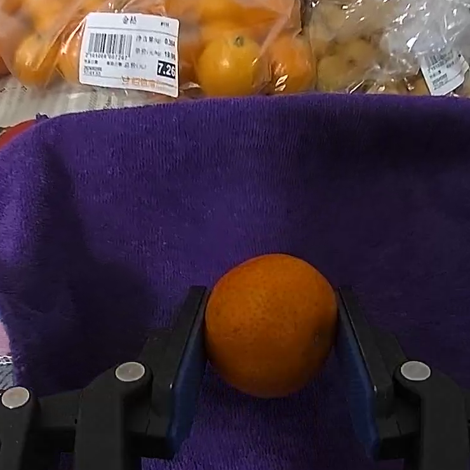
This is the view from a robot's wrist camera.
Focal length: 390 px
> To fix the centring error on the purple cloth near (434, 206), should the camera be rotated right or left?
right
> If this photo were flipped top to bottom, which half would the part of the purple cloth near (434, 206) appear in, left or right?
right
